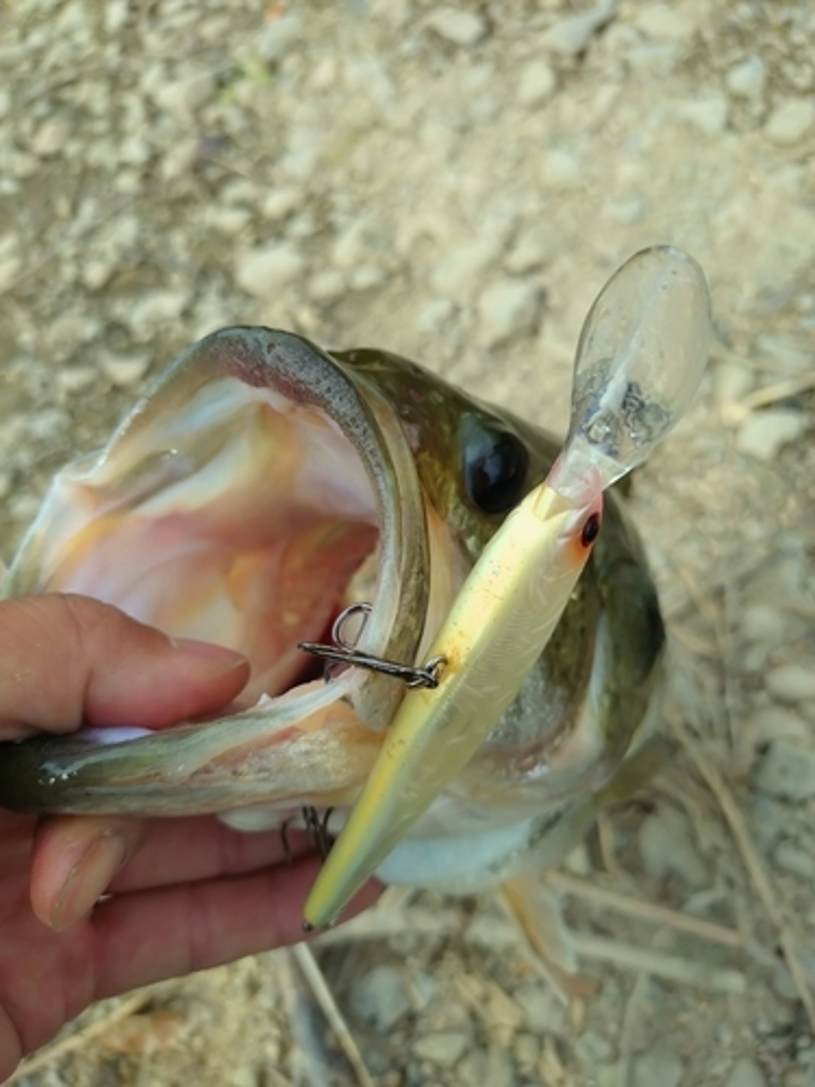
Determine whether the treble hook at pixel (370,659) is positioned farther from the camera than the surface at (190,866). Format: JSON
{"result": false}
Please determine how far apart the treble hook at pixel (370,659) and the surface at (481,855) are. [centimetres] No need to be exact. Format: JSON
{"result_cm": 12}
dist the surface at (122,498) to the surface at (190,866)? [centimetres] No need to be exact. Format: JSON
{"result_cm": 11}
Camera-to-surface at (661,370) range? [centimetres] No need to be exact. Format: JSON
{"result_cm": 32}
What distance is the surface at (122,498) from the camera at? [centimetres] No need to be exact. Format: JSON
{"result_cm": 38}
